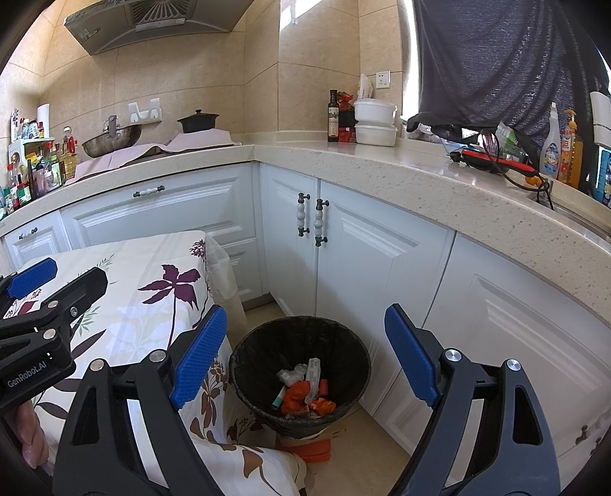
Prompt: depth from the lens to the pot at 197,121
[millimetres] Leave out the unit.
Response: 863

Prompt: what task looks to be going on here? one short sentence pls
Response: Grippers are being held near a trash bin in a kitchen, probably to throw something away or handle the trash.

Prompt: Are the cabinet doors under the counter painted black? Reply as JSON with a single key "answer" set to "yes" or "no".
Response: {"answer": "no"}

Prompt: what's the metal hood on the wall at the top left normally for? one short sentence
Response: It draws away smoke, steam and cooking smells from the stove area.

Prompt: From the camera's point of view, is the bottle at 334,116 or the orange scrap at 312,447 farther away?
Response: bottle

